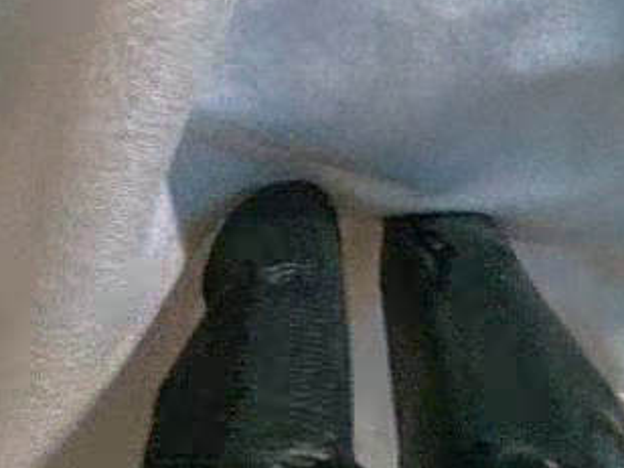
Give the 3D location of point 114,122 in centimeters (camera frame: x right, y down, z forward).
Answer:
(-1.8, -1.0, 7.3)

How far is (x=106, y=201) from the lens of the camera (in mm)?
78

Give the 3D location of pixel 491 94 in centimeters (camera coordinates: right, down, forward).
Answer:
(1.8, -1.4, 8.1)

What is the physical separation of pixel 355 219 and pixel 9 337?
0.131ft

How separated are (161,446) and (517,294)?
33 millimetres

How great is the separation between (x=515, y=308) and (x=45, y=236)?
0.148 ft

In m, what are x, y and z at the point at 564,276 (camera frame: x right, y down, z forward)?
(0.030, 0.005, 0.098)

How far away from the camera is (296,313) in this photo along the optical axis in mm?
70

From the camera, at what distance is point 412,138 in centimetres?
8.4

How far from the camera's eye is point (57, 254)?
0.267ft

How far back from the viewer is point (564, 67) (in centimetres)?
8.0

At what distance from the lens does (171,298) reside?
0.303 feet

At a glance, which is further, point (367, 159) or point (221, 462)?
point (367, 159)

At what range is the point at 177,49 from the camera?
0.229 ft

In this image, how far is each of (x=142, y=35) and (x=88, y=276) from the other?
0.03m

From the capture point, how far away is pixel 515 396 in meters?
0.07

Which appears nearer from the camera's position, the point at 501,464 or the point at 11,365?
the point at 501,464

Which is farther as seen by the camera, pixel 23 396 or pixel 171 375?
pixel 23 396

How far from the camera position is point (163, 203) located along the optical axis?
8.3cm

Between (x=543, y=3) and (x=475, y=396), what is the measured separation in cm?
3.7

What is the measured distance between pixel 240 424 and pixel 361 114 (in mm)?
34
